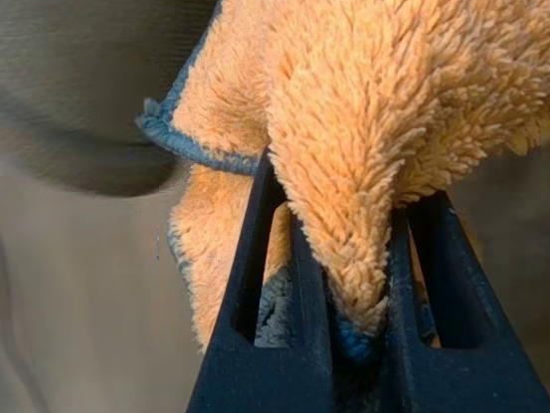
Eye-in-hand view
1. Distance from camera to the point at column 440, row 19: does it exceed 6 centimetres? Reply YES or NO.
YES
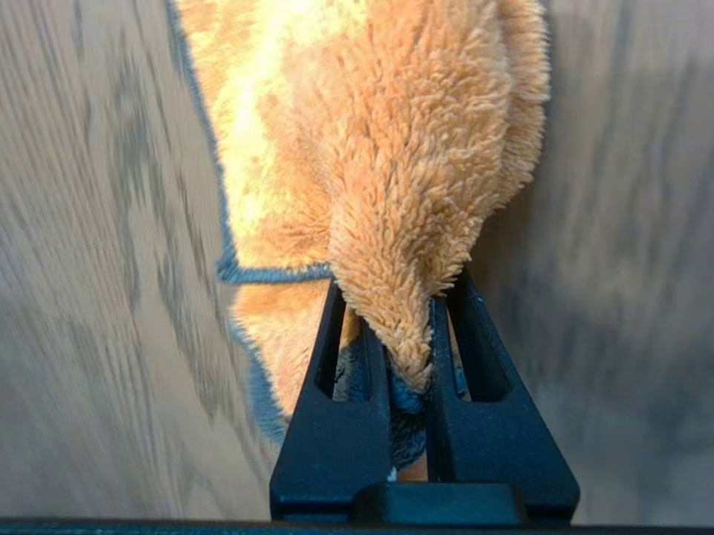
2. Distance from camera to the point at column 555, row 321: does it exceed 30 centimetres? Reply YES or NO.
NO
